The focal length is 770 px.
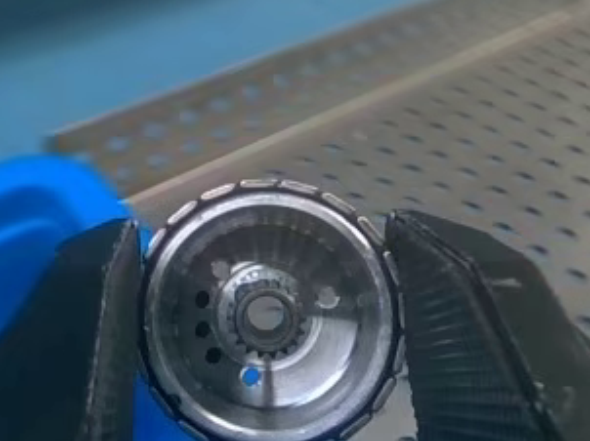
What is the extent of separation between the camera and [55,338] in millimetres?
73

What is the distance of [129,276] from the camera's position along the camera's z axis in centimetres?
9.3

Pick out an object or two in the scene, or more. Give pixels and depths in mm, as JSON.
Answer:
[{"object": "metal roller", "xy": [272, 317], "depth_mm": 107}]

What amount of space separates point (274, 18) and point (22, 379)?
0.353m

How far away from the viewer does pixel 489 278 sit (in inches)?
3.32

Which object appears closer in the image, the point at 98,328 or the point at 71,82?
the point at 98,328

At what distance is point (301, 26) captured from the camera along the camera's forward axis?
15.54 inches

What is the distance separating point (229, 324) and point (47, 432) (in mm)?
44

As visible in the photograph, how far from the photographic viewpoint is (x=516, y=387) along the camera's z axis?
0.072m

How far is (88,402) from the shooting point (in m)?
0.066

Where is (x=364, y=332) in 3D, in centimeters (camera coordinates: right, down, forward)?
(0.9, 1.5, 10.7)

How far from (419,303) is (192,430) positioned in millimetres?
34

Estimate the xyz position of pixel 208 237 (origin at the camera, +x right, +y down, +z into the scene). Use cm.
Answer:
(-1.2, 0.2, 10.7)

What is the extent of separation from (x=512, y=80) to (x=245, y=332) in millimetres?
283

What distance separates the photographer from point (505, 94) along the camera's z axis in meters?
0.350

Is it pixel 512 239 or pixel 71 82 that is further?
pixel 71 82

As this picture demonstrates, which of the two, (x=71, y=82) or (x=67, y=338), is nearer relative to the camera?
(x=67, y=338)

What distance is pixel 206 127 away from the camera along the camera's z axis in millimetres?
300
